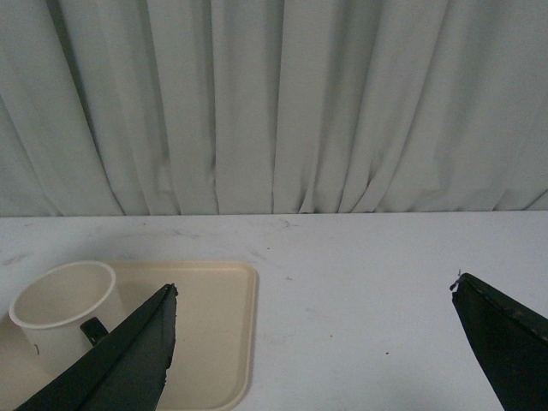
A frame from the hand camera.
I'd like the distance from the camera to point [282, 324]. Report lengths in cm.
42.1
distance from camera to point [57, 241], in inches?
22.8
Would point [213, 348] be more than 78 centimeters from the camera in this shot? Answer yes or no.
no
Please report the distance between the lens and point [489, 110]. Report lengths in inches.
20.2
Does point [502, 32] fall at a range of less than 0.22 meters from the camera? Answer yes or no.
no
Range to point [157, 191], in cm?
60.6
